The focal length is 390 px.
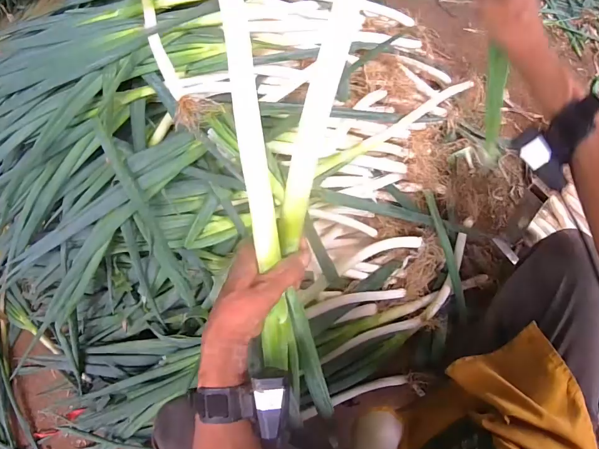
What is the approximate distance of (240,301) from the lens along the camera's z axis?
0.333 m

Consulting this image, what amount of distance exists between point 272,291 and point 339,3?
604 millimetres

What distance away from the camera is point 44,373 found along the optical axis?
2.869 feet

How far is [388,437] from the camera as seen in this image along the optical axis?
0.445 meters

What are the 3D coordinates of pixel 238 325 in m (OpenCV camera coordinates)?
(-0.054, 0.091, 0.336)

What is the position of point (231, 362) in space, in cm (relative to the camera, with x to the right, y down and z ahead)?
(-6.4, 13.2, 34.6)

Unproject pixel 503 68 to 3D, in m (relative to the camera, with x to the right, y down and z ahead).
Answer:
(0.251, -0.185, 0.394)

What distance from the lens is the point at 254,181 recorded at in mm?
328

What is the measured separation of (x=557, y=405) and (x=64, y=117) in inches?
34.18

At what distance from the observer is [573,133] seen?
28.0cm

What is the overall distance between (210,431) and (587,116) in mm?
447

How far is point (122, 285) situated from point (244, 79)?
2.027 ft

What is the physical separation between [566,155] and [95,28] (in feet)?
2.595

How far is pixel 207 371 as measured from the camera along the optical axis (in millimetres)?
332

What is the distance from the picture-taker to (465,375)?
43.8 centimetres

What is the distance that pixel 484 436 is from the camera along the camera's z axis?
0.396 metres

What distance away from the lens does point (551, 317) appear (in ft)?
1.290
